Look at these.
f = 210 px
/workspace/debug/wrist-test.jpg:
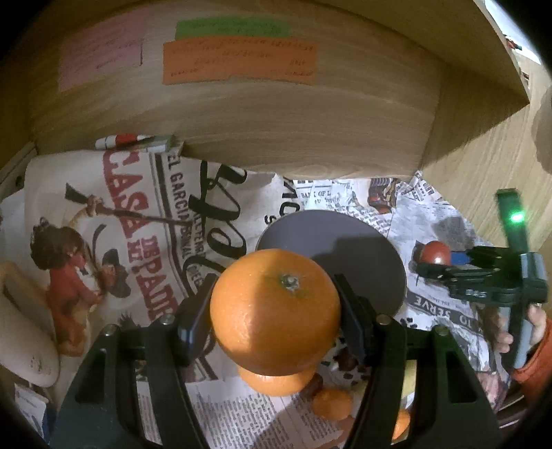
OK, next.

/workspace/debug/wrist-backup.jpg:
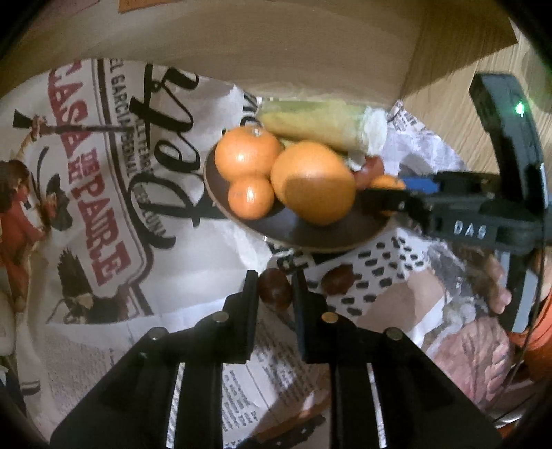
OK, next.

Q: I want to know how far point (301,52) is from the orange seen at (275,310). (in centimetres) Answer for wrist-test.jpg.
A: 30.6 centimetres
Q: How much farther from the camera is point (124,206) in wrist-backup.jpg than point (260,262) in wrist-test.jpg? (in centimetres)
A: 7.6 centimetres
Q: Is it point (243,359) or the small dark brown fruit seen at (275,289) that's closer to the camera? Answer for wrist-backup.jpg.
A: point (243,359)
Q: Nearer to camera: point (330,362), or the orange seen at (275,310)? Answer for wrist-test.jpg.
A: the orange seen at (275,310)
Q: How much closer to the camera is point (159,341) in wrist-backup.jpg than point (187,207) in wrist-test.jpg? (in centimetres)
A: 14.4 centimetres
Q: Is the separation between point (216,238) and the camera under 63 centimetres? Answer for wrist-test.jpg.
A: yes
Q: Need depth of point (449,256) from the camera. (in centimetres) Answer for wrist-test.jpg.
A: 20.5 centimetres
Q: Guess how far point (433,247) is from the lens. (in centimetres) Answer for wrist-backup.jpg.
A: 18.4 centimetres
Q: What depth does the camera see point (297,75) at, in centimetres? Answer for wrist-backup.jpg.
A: 27.8 centimetres
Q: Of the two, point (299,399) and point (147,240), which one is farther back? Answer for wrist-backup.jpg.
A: point (147,240)
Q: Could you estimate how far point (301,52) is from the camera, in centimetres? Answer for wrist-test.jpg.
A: 22.0 centimetres
